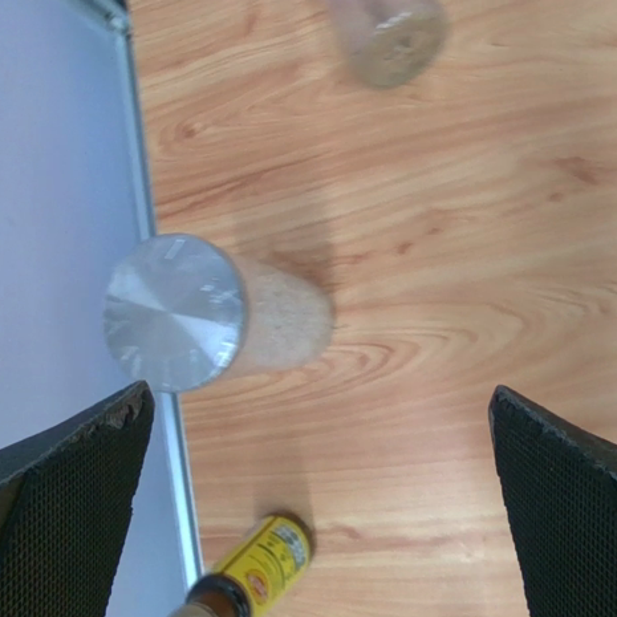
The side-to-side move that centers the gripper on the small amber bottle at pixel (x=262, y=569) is 33 mm left.
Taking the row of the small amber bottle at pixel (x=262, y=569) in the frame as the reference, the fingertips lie above it.
